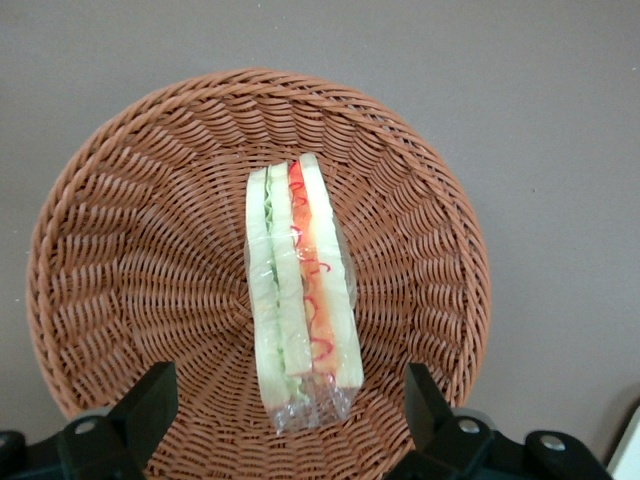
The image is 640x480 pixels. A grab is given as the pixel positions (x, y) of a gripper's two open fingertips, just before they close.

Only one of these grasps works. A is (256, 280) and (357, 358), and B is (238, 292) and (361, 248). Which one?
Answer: B

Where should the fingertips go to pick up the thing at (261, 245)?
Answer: [[231, 286], [371, 255]]

